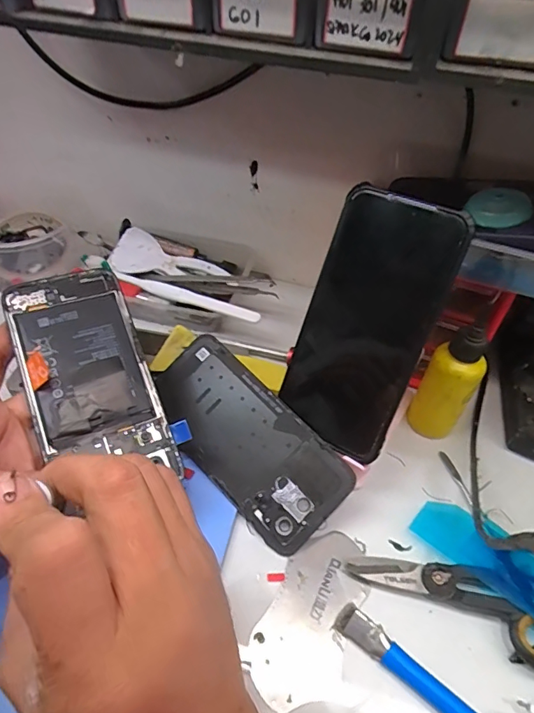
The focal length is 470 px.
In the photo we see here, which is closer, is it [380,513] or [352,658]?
[352,658]

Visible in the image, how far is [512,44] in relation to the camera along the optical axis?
22.0 cm

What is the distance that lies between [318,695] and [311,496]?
10.6 centimetres

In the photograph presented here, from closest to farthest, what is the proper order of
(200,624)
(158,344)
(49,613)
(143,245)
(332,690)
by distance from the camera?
(49,613)
(200,624)
(332,690)
(158,344)
(143,245)

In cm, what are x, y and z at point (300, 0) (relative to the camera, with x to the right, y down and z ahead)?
(1.6, -17.5, 23.1)

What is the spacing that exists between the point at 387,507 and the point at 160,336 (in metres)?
0.23

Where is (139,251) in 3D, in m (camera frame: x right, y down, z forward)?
(-0.126, -0.104, 0.467)

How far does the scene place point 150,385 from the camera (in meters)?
0.30

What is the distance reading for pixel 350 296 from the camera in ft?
0.97

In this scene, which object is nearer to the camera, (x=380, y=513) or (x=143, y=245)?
(x=380, y=513)

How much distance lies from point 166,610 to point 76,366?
0.19m

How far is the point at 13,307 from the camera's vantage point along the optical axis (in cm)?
30.2

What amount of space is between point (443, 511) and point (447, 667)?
0.290 ft

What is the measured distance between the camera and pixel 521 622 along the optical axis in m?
0.27

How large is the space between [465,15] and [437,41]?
14 mm

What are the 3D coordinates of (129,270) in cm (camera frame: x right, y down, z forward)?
(-13.4, -8.4, 45.8)

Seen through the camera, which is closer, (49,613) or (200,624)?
(49,613)

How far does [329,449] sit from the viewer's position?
1.024ft

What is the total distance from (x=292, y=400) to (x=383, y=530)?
0.350ft

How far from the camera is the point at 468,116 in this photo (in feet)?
1.12

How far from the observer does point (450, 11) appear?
0.21 meters

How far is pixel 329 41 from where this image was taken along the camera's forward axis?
0.785 feet

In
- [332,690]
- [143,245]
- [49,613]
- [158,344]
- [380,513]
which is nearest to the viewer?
[49,613]
